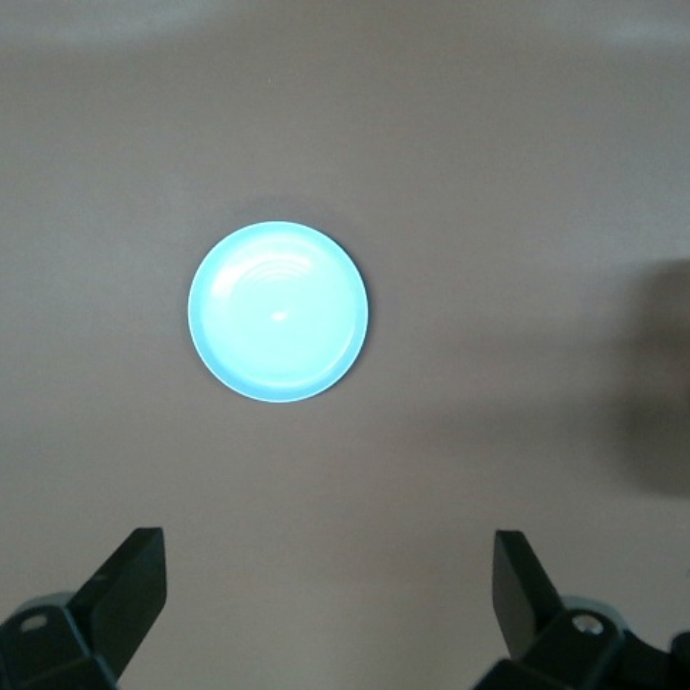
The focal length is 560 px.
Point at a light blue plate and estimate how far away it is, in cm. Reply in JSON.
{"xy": [278, 309], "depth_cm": 58.4}
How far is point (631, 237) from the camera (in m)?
0.576
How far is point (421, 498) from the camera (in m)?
0.609
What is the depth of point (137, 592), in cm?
13.3
